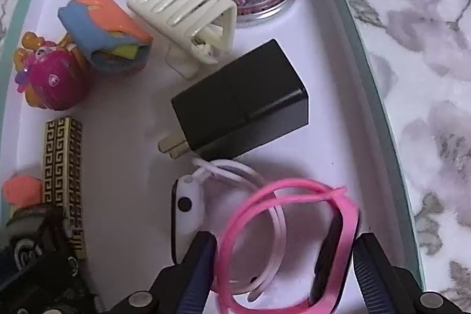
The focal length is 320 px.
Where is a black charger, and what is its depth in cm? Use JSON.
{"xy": [255, 100], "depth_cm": 12.1}
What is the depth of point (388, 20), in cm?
17.9
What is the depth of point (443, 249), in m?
0.14
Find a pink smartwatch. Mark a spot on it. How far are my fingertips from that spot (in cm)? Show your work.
Where the fingertips would meet: pixel (285, 243), depth: about 12.9 cm
Pink smartwatch: pixel (321, 302), depth: about 11.3 cm
Ahead = object depth - fingertip depth = 11.3 - 12.9 = -1.6 cm
Right of the fingertips: about 1.4 cm
Down from the fingertips: about 2.0 cm
Total distance = sqrt(ahead^2 + right^2 + down^2) = sqrt((-1.6)^2 + 1.4^2 + 2.0^2) = 2.9 cm
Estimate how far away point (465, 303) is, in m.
0.14
